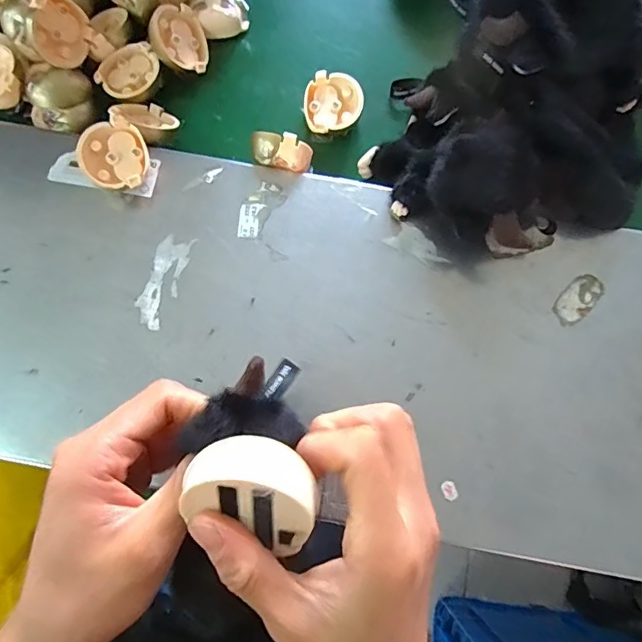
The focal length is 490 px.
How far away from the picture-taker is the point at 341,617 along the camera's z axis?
0.197 m

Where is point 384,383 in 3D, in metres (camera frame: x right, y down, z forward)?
(0.044, 0.043, 0.339)

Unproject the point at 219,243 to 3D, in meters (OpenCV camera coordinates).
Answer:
(-0.074, -0.056, 0.359)

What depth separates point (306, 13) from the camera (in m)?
0.436

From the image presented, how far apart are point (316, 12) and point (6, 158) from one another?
28.6cm

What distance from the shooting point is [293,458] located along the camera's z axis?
0.658 feet

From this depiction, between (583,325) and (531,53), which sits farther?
(583,325)

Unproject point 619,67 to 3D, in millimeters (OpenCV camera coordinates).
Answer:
(192, -163, 317)

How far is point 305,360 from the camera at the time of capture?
13.55 inches

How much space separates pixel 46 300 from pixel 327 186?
0.718ft

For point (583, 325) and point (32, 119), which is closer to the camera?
point (583, 325)

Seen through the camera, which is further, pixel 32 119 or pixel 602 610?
pixel 602 610

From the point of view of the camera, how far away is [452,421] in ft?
1.101

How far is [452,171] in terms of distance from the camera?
0.329m

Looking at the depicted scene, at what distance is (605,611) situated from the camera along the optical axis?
898 millimetres

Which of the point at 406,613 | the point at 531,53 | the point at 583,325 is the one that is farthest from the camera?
the point at 583,325

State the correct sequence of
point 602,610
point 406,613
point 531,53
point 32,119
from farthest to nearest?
point 602,610 > point 32,119 > point 531,53 > point 406,613

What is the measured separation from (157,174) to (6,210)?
0.366ft

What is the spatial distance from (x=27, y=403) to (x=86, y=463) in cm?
15.9

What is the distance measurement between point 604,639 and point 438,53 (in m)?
0.956

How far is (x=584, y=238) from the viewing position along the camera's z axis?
0.366m

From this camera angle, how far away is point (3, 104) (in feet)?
1.238

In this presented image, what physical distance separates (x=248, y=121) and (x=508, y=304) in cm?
25.9
